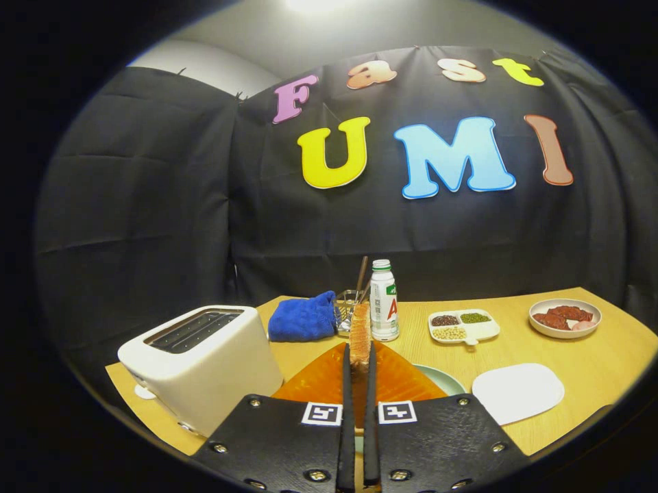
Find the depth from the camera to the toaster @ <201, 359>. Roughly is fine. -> The toaster @ <201, 359> has a depth from the camera of 0.17 m.
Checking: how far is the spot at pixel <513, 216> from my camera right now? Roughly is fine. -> Along the camera's viewing axis, the spot at pixel <513, 216> is 0.48 m out.
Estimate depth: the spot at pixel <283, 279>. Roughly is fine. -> The depth of the spot at pixel <283, 279> is 0.92 m.
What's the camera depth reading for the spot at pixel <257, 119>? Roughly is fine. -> The spot at pixel <257, 119> appears at a camera distance of 0.98 m.
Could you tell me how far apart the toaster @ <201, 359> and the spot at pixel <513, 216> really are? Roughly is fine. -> The distance from the toaster @ <201, 359> to the spot at pixel <513, 216> is 0.77 m.
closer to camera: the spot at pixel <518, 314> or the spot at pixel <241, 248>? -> Comparing how far the spot at pixel <518, 314> and the spot at pixel <241, 248> are from the camera, the nearer is the spot at pixel <518, 314>.
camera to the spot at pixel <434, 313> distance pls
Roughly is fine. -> The distance from the camera to the spot at pixel <434, 313> is 0.51 m.
